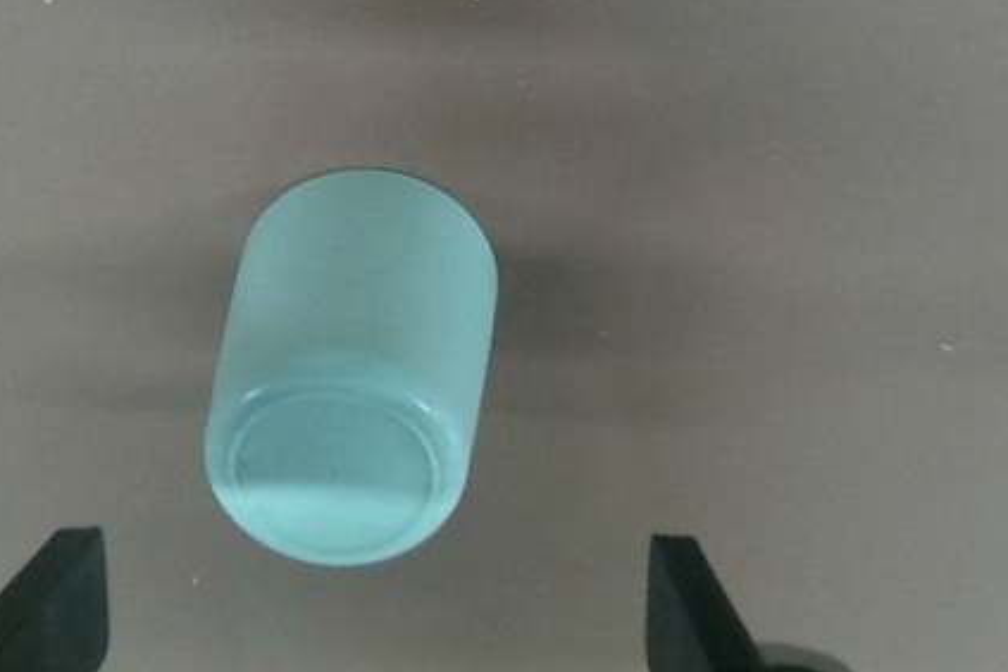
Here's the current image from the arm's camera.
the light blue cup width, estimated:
5.9 cm
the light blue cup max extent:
10.1 cm
